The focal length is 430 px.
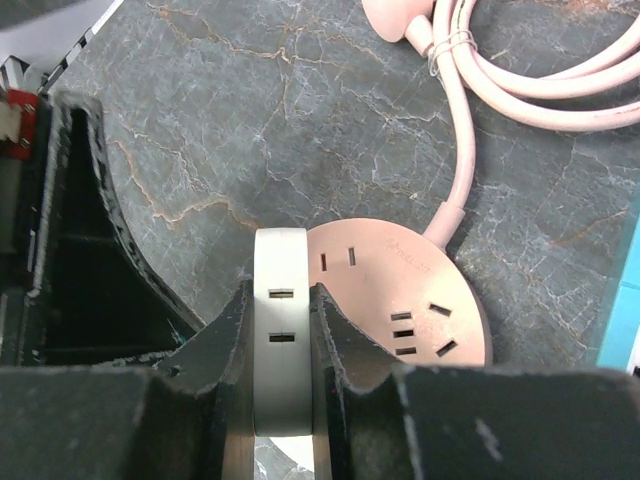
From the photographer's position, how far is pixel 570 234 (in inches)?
6.77

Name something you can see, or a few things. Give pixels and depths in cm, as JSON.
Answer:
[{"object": "white plug", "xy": [280, 262], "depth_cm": 12.8}, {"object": "round pink socket", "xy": [398, 285], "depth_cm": 16.7}]

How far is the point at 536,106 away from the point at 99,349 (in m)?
0.176

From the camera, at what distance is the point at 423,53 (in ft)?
0.664

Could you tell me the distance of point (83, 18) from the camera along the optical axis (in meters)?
0.373

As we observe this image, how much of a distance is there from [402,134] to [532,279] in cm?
8.7

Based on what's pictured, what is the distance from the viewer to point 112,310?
130 millimetres

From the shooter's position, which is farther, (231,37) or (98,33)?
(98,33)

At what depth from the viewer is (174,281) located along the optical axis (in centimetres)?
25.7

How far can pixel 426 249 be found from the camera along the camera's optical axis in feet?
0.542

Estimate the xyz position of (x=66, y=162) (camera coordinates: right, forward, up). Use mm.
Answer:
(-67, 109, 20)

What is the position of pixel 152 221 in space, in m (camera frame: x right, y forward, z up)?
(-0.110, 0.275, 0.012)

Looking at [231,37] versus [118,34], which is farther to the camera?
[118,34]

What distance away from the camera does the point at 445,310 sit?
158 mm

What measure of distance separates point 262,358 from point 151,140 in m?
0.225

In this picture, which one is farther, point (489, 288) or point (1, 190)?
point (489, 288)

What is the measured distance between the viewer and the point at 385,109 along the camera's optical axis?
217 millimetres

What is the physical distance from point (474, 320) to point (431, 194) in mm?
67
